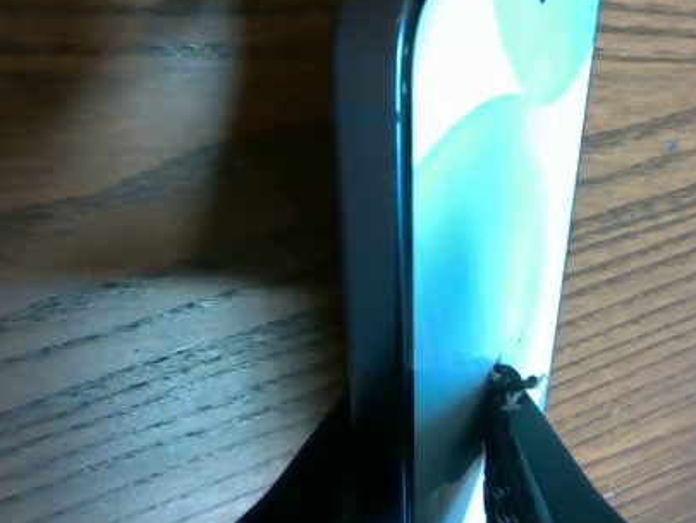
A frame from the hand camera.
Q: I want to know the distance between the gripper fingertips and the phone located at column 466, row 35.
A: 63 mm.
